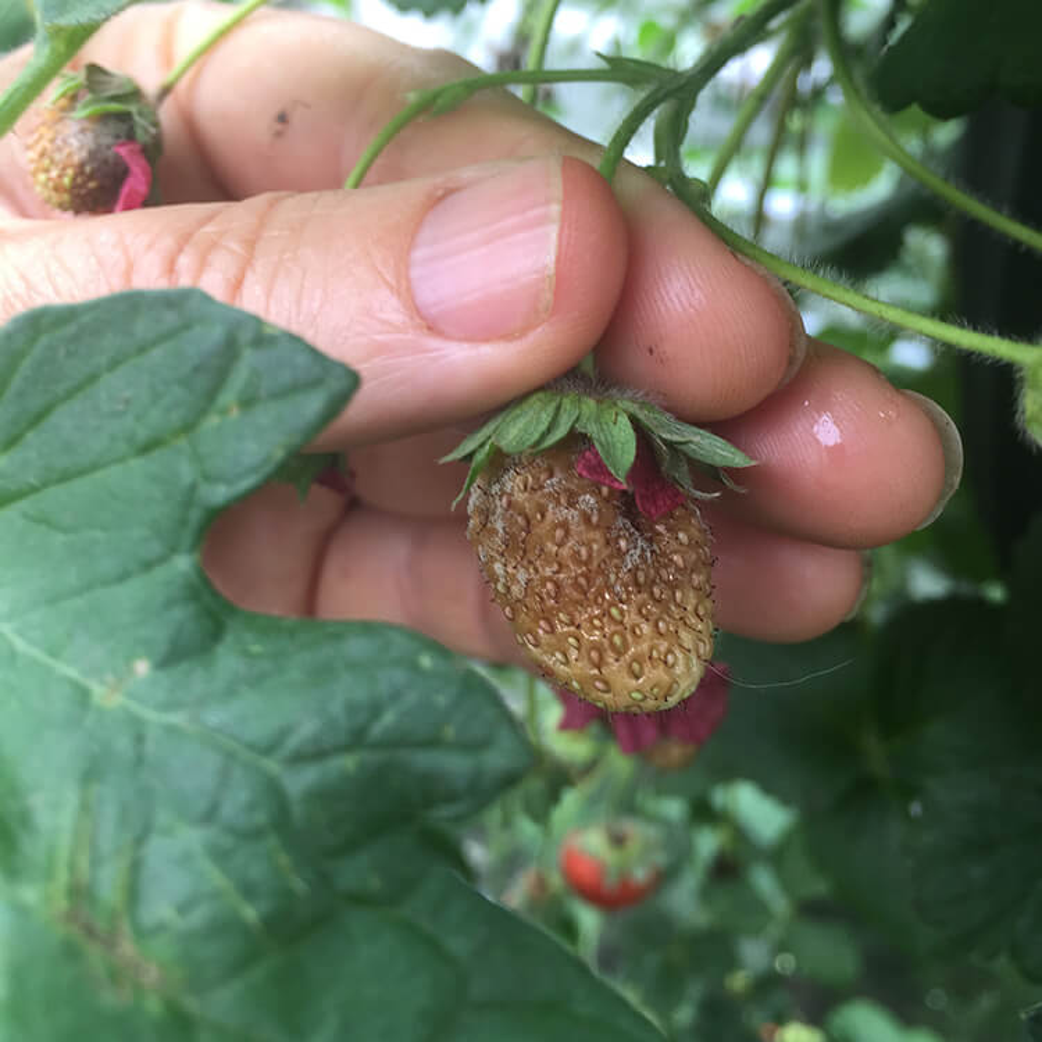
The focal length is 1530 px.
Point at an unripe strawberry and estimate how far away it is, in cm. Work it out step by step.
Pixel: (598, 539)
Endpoints: (550, 386), (653, 712)
Apparent size = √((653 − 550)² + (712 − 386)²) = 342 px
Actual size ≈ 2.8 cm
Depth = focal length × actual size / apparent size = 1530 × 2.8 / 342 = 12.5 cm
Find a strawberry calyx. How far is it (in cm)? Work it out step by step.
Pixel: (607, 441)
Endpoints: (468, 435), (752, 463)
Apparent size = √((752 − 468)² + (463 − 435)²) = 285 px
Actual size ≈ 2.4 cm
Depth = focal length × actual size / apparent size = 1530 × 2.4 / 285 = 12.9 cm
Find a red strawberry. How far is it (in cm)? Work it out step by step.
Pixel: (612, 863)
Endpoints: (559, 863), (659, 862)
Apparent size = √((659 − 559)² + (863 − 862)²) = 100 px
Actual size ≈ 1.7 cm
Depth = focal length × actual size / apparent size = 1530 × 1.7 / 100 = 26.0 cm
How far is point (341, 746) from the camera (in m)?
0.098
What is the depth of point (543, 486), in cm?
12.7
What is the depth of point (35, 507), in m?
0.105
